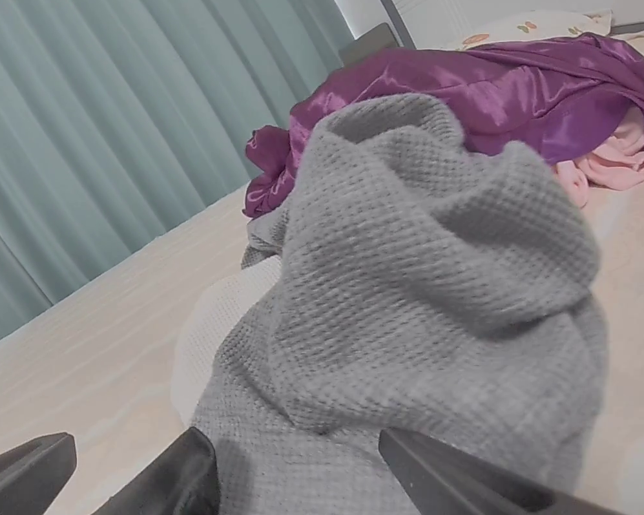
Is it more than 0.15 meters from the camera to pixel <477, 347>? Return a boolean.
false
